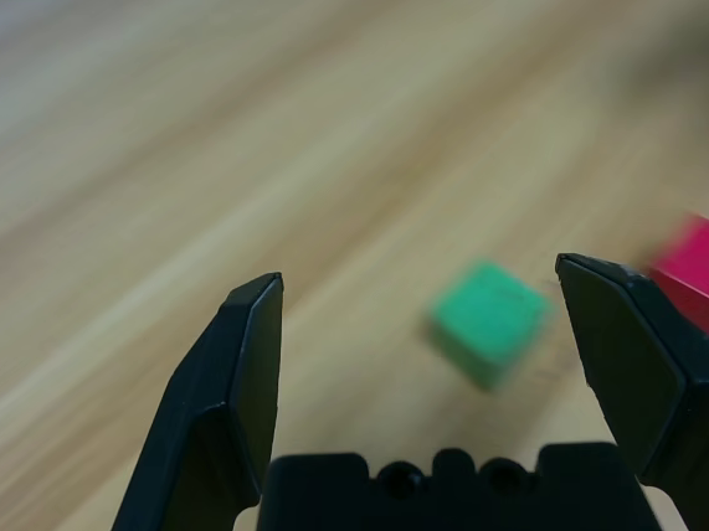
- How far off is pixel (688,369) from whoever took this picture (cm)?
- 7.5 centimeters.
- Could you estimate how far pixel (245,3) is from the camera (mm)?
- 439 millimeters.
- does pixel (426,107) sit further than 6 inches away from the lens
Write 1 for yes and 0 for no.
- 1
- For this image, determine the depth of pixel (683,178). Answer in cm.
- 27.0 centimeters.
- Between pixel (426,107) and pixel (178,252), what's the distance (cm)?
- 19.0 centimeters.
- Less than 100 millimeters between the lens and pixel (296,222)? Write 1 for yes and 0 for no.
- 0
